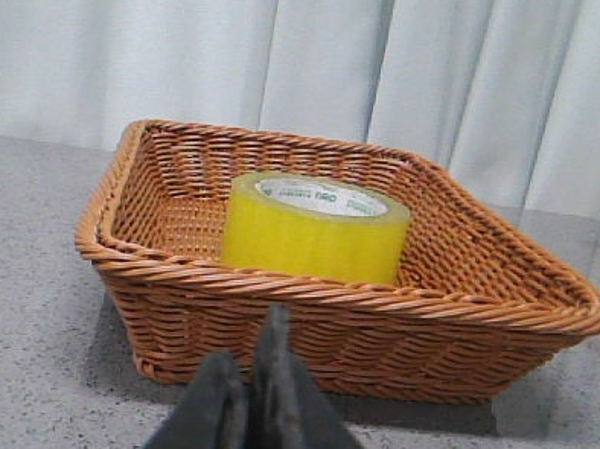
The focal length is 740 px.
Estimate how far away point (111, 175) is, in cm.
41.6
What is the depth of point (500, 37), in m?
0.76
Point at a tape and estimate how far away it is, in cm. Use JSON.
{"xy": [293, 224], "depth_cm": 40.9}
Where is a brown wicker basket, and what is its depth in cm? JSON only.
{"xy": [481, 305], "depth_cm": 30.7}
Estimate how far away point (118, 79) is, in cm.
75.8
